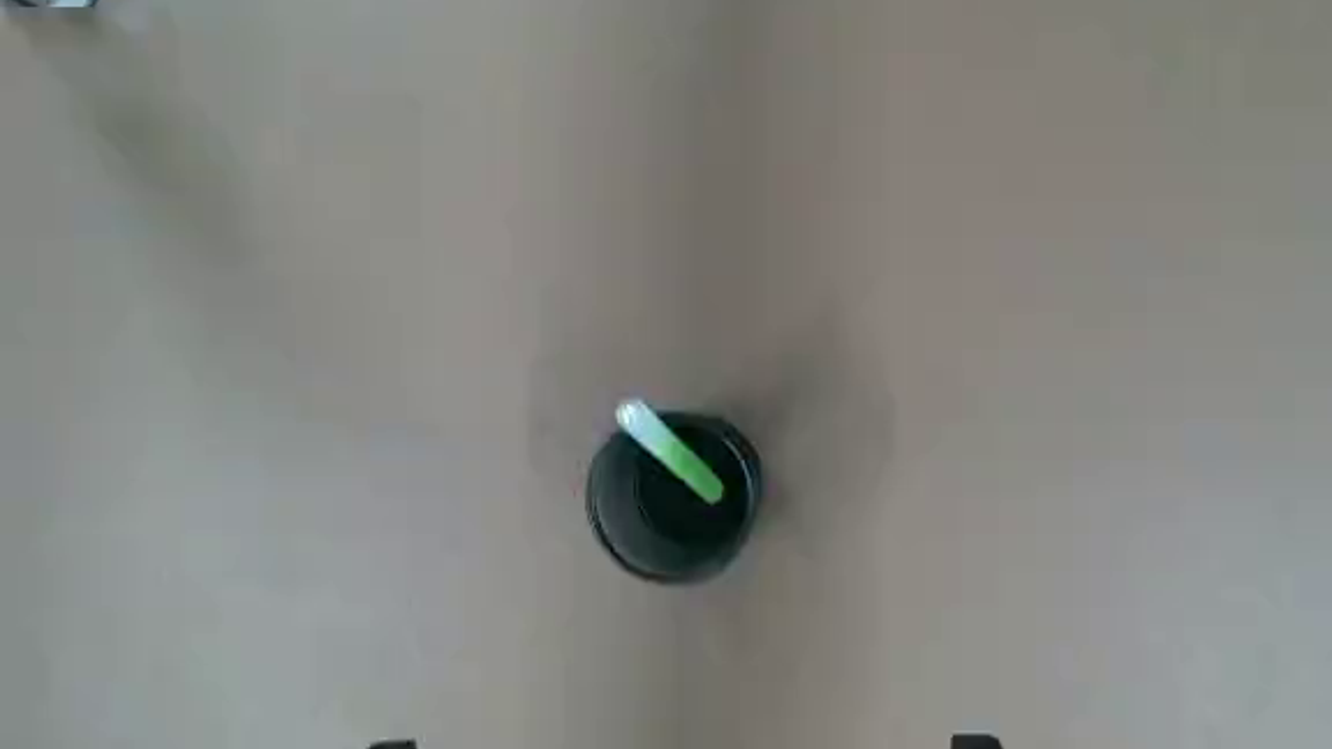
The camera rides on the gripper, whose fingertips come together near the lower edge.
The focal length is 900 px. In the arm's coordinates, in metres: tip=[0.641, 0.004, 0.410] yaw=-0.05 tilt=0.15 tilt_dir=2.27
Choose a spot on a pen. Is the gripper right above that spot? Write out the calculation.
Pen: pixel (667, 454)
Going straight down, the gripper lands at: (799, 512)
Offset right in the picture ~ -0.063 m
Offset up in the picture ~ 0.040 m
Picture right, in the arm's axes = (cos(yaw), sin(yaw)) = (cos(-0.05), sin(-0.05)) = (0.999, -0.050)
Picture up, in the arm's axes = (-sin(yaw), cos(yaw)) = (0.050, 0.999)
Move = offset right * picture right + offset up * picture up = -0.063 * (0.999, -0.050) + 0.040 * (0.050, 0.999) = (-0.061, 0.043) m
Goal = tip + move = (0.641, 0.004) + (-0.061, 0.043) = (0.580, 0.047) m
Distance to move = sqrt((-0.061)**2 + 0.043**2) = 0.075 m
Lined up (within 0.02 m)? 0.075 >= 0.02, so no
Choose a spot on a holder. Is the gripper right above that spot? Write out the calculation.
Holder: pixel (674, 500)
Going straight down, the gripper lands at: (799, 512)
Offset right in the picture ~ -0.074 m
Offset up in the picture ~ 0.009 m
Picture right, in the arm's axes = (cos(yaw), sin(yaw)) = (cos(-0.05), sin(-0.05)) = (0.999, -0.050)
Picture up, in the arm's axes = (-sin(yaw), cos(yaw)) = (0.050, 0.999)
Move = offset right * picture right + offset up * picture up = -0.074 * (0.999, -0.050) + 0.009 * (0.050, 0.999) = (-0.073, 0.013) m
Goal = tip + move = (0.641, 0.004) + (-0.073, 0.013) = (0.568, 0.017) m
Distance to move = sqrt((-0.073)**2 + 0.013**2) = 0.074 m
Lined up (within 0.02 m)? 0.074 >= 0.02, so no
